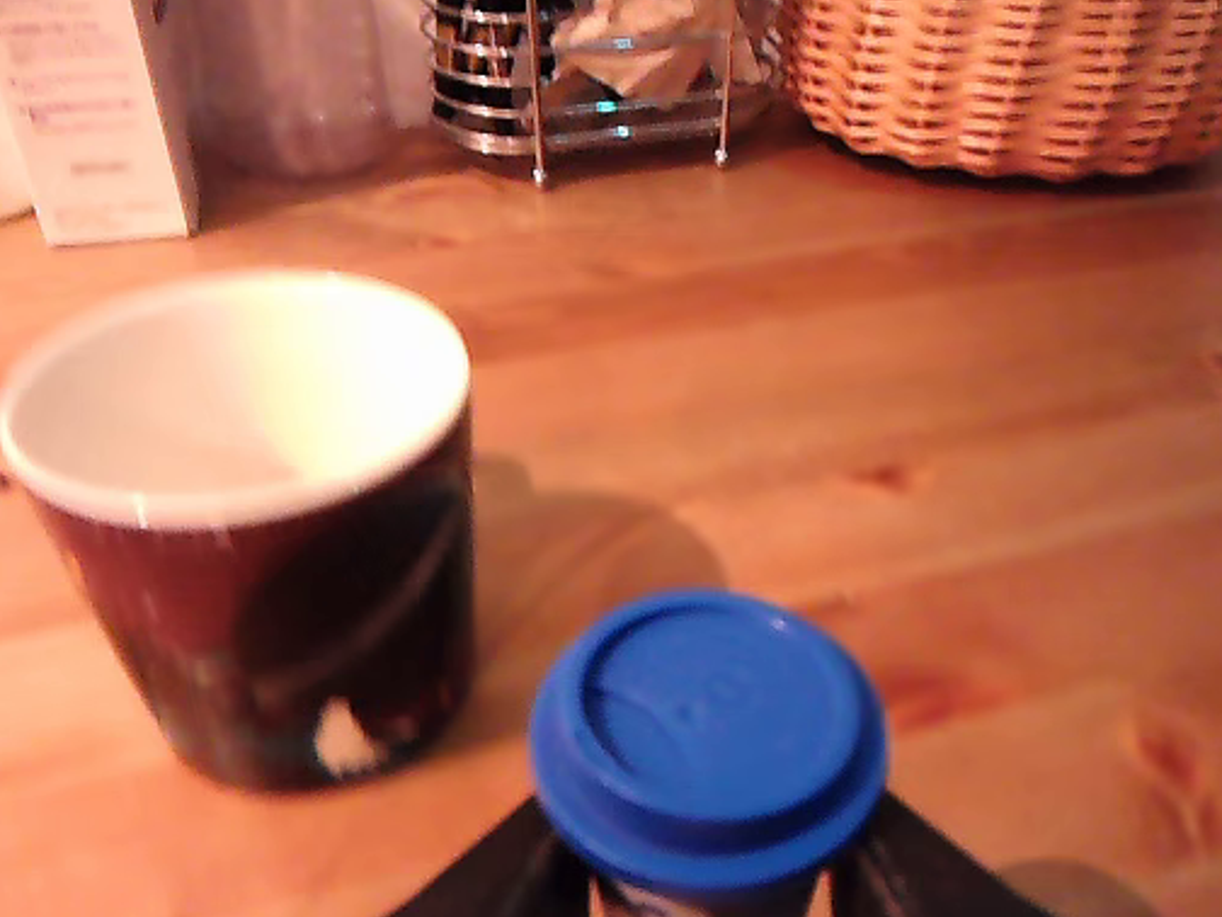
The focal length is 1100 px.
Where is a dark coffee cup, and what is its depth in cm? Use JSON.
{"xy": [241, 534], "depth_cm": 17.8}
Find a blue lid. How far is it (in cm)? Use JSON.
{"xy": [709, 738], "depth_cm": 10.6}
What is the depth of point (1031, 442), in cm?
33.6
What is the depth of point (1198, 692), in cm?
25.8
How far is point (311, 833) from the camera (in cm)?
22.2
